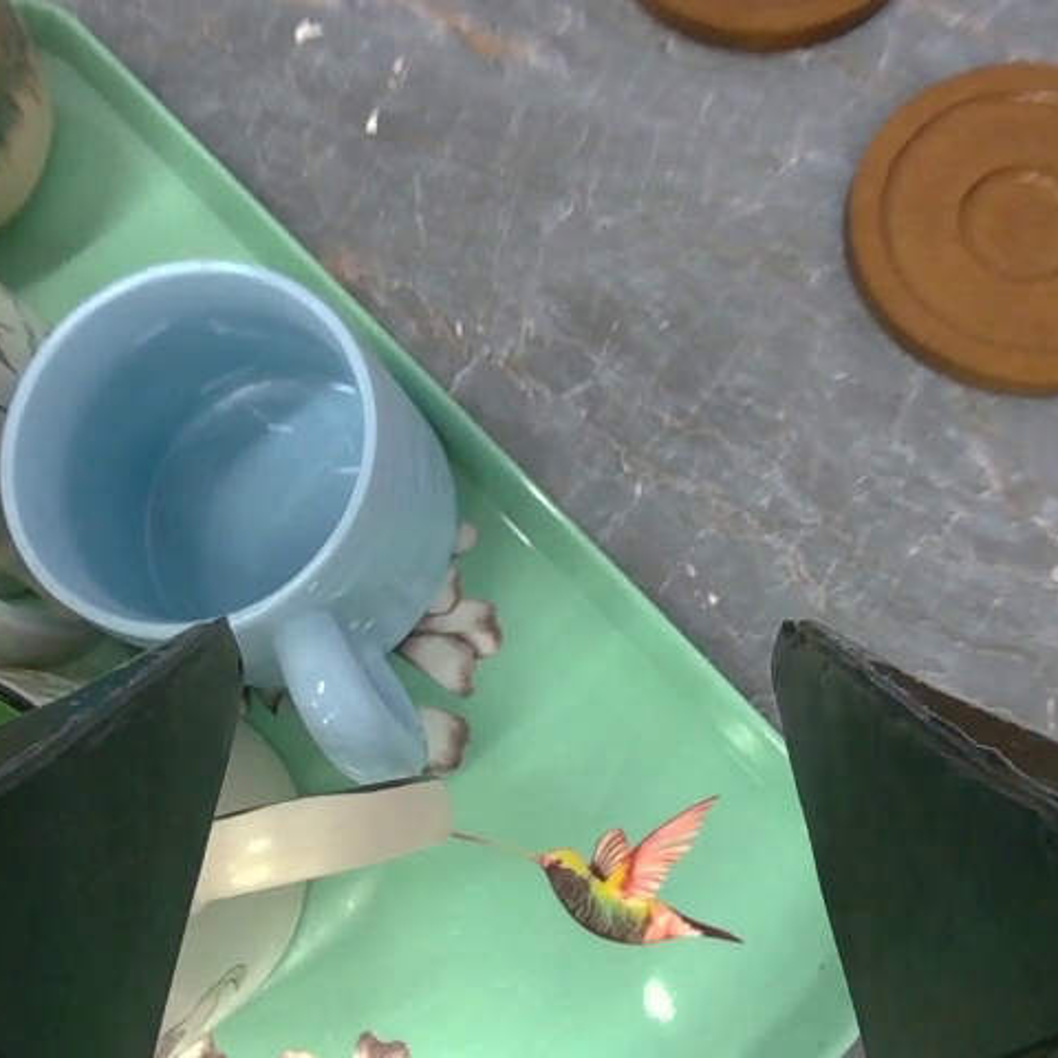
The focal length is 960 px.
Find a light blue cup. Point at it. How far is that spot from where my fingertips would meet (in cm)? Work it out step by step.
Where the fingertips would meet: at (502, 639), depth ~ 15.0 cm
Light blue cup: at (190, 474), depth ~ 29.6 cm
Ahead = object depth - fingertip depth = 29.6 - 15.0 = 14.6 cm
Right of the fingertips ~ -9.9 cm
Down from the fingertips ~ -3.5 cm
Distance = sqrt(ahead**2 + right**2 + down**2) = sqrt(14.6**2 + (-9.9)**2 + (-3.5)**2) = 18.0 cm
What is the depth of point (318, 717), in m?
0.21
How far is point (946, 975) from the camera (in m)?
0.09
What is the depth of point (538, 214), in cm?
32.0
